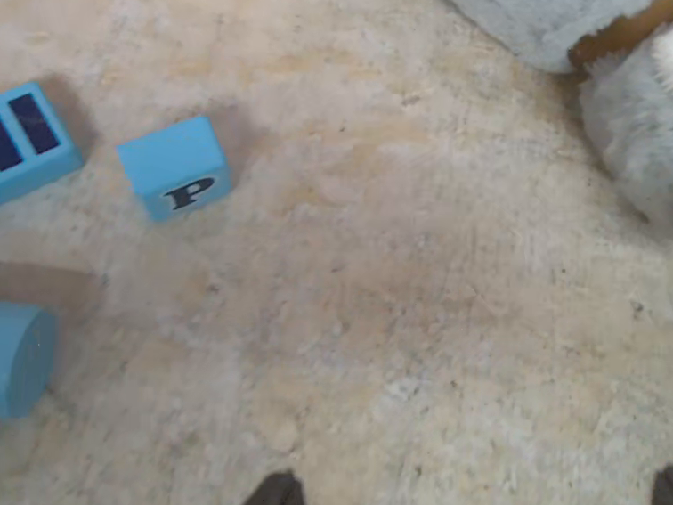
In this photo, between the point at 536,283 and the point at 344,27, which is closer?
the point at 536,283

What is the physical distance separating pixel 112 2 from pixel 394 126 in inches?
4.73

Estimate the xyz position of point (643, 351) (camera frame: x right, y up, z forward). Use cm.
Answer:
(12.6, -3.9, 23.4)

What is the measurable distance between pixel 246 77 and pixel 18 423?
131mm

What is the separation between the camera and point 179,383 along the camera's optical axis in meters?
0.219

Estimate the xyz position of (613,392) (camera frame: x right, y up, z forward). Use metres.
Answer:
(0.110, -0.052, 0.229)

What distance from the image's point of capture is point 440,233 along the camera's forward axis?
9.45 inches

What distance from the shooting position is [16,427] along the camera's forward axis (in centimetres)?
21.3

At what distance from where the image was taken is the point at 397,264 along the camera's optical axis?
0.771 ft

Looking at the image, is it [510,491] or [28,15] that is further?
[28,15]

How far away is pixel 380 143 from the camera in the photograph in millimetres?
248

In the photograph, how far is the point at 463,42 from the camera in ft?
0.872

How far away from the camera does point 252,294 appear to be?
228mm

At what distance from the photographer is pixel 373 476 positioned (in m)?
0.216

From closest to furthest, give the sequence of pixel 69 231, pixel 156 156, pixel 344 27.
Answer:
pixel 156 156, pixel 69 231, pixel 344 27

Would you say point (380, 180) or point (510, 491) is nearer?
point (510, 491)

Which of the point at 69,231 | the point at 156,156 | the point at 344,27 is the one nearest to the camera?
the point at 156,156

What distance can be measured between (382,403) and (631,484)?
0.099 m

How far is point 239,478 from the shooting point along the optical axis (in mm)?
213

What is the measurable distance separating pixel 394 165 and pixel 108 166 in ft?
0.339

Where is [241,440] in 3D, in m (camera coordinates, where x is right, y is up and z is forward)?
(-0.027, -0.055, 0.216)

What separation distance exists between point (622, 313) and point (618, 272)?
16 millimetres

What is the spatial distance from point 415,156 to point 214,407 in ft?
0.369
